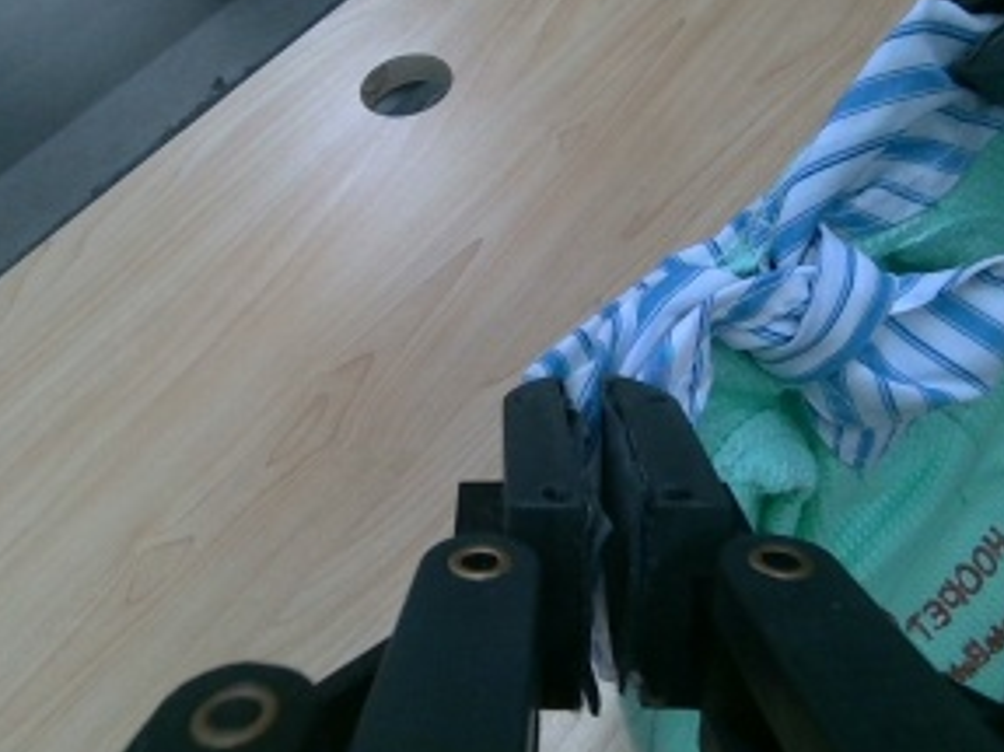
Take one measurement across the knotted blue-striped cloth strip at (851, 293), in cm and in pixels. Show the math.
Actual size ≈ 4.2 cm
Opposite edges: (762, 198), (954, 402)
Size in the image = √((954 - 762)² + (402 - 198)²) = 280 px
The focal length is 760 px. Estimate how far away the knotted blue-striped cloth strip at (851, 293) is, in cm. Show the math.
Distance from the camera = focal length × actual size / size in the image = 760 × 4.2 / 280 = 11.4 cm
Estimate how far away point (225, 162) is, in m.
0.383
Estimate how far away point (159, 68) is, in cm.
135.1
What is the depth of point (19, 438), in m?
0.316
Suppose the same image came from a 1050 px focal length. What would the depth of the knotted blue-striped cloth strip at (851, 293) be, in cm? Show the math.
Distance from the camera = focal length × actual size / size in the image = 1050 × 4.2 / 280 = 15.8 cm
